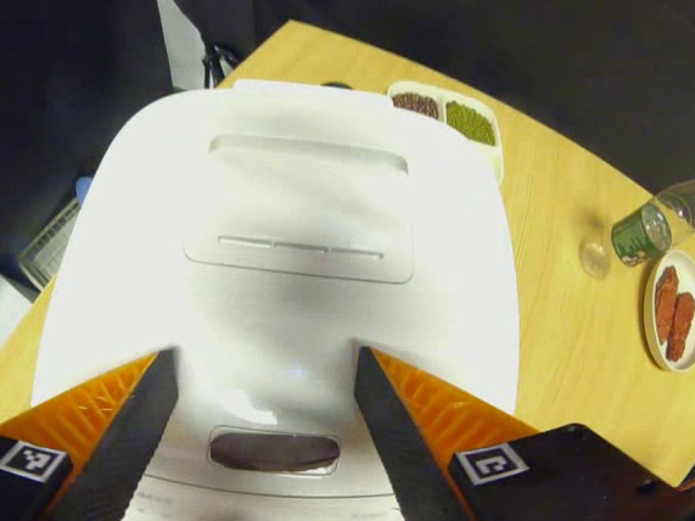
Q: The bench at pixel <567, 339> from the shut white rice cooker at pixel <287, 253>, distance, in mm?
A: approximately 358 mm
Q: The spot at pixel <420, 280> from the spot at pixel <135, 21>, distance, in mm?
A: approximately 896 mm
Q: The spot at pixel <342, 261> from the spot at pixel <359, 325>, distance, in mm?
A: approximately 34 mm
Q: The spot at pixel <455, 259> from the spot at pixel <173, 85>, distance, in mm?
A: approximately 1136 mm
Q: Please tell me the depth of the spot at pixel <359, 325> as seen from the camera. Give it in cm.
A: approximately 16.7 cm
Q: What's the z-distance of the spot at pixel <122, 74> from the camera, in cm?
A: approximately 70.8 cm
